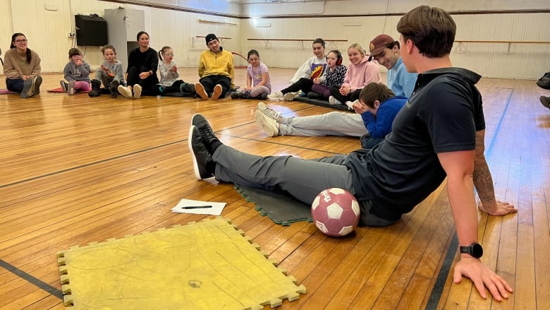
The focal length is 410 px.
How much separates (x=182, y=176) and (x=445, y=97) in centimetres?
189

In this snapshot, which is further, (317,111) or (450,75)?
(317,111)

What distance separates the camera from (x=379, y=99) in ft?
9.94

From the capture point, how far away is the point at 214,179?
2.80m

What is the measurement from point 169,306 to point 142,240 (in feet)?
1.75

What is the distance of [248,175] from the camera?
2.42 metres

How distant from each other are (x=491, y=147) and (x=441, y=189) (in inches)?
64.6

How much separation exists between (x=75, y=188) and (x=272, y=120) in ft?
7.29

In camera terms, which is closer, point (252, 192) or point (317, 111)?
point (252, 192)

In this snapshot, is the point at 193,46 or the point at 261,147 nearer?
the point at 261,147

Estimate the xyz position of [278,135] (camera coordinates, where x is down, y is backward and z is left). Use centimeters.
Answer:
(-21, -431, -4)

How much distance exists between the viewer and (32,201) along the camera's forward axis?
2.35 m

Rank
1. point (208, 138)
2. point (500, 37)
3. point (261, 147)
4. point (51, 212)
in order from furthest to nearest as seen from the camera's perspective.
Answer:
point (500, 37) > point (261, 147) > point (208, 138) > point (51, 212)

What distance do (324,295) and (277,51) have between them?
16461 mm

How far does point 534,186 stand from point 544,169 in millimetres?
579

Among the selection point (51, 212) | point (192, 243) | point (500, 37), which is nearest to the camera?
point (192, 243)

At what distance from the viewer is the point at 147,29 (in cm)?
1312

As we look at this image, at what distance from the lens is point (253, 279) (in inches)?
63.4

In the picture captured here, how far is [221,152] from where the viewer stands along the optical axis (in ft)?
8.55

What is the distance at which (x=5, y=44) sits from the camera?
966 cm

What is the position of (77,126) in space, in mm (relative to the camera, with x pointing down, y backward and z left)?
(-311, -4441, 2119)

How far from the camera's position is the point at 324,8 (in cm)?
1576

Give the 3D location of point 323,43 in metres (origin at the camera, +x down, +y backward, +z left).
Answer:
(-1.82, -6.77, -0.79)
